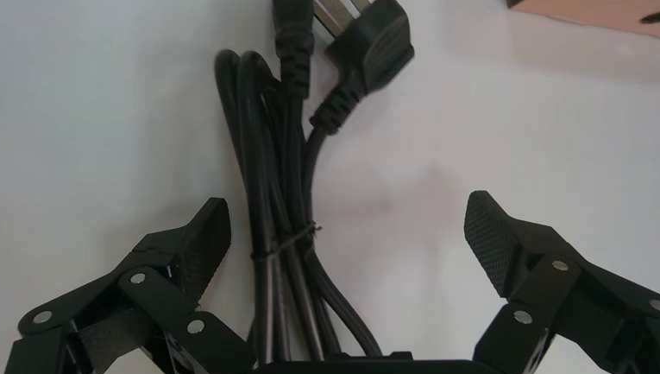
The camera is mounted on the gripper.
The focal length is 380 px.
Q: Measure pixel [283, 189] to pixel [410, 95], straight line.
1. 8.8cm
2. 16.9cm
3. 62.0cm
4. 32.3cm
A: 1. 8.8cm
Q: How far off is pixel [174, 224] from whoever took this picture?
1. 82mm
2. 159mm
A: 2. 159mm
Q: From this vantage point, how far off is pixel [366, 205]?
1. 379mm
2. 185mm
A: 2. 185mm
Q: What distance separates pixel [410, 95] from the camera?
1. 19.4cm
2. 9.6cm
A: 1. 19.4cm
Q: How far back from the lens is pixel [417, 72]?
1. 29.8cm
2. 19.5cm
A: 2. 19.5cm
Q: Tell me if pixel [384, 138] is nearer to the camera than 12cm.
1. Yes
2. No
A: 2. No
